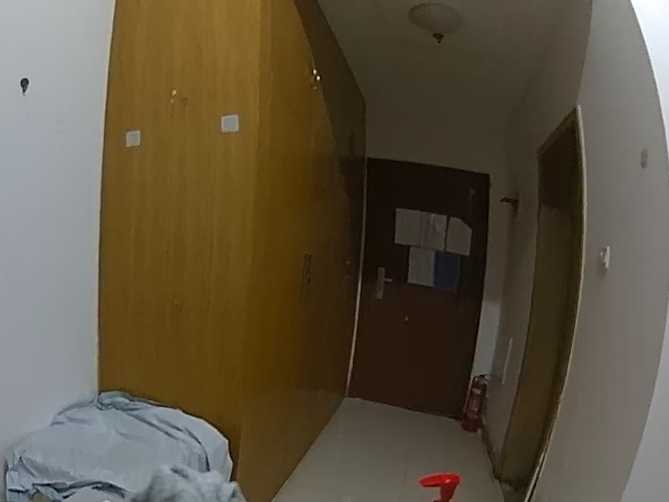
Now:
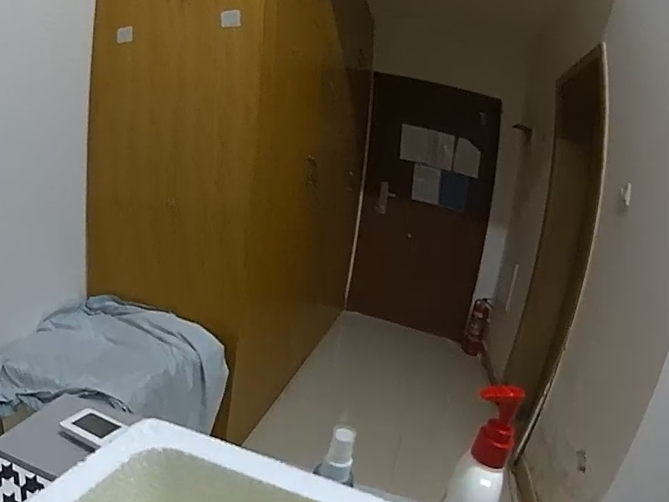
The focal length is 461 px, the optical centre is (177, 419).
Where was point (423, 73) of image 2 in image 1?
[414, 155]
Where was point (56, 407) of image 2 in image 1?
[77, 499]
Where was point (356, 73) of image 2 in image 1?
[349, 160]
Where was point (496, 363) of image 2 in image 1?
[495, 437]
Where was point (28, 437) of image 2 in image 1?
out of view
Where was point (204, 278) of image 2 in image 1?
[209, 376]
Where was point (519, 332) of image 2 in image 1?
[515, 405]
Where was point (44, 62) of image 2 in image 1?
[59, 165]
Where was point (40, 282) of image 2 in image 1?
[55, 378]
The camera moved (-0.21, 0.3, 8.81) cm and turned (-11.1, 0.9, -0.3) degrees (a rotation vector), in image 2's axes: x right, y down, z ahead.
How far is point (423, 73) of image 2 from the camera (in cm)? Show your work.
In image 1: (414, 155)
Lens distortion: too large to triangulate
Depth by eye ≈ 237.8 cm
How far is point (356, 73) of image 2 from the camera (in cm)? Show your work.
In image 1: (349, 160)
Lens distortion: too large to triangulate
Depth by eye ≈ 210.5 cm
